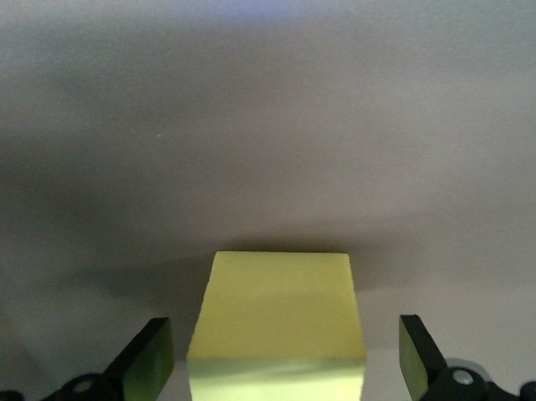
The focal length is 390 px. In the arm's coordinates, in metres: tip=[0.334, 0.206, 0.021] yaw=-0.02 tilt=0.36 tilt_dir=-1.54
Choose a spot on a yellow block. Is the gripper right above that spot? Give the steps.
Yellow block: at (277, 348)
Spot straight below the gripper: (287, 321)
Gap right in the image ≈ -0.001 m
Gap up in the image ≈ 0.021 m, after correcting for the viewing angle (in raw pixels, the point is below the landing spot)
Image right, in the arm's axes = (cos(yaw), sin(yaw)) = (cos(-0.02), sin(-0.02)) = (1.000, -0.020)
Image up, in the arm's axes = (-sin(yaw), cos(yaw)) = (0.020, 1.000)
Move = gap right × image right + gap up × image up = -0.001 × (1.000, -0.020) + 0.021 × (0.020, 1.000) = (-0.001, 0.021) m
Target = tip + move = (0.334, 0.206) + (-0.001, 0.021) = (0.333, 0.227) m
Length of the move = √((-0.001)² + 0.021²) = 0.021 m
Lined up (within 0.02 m)? 0.021 ≥ 0.02, so no
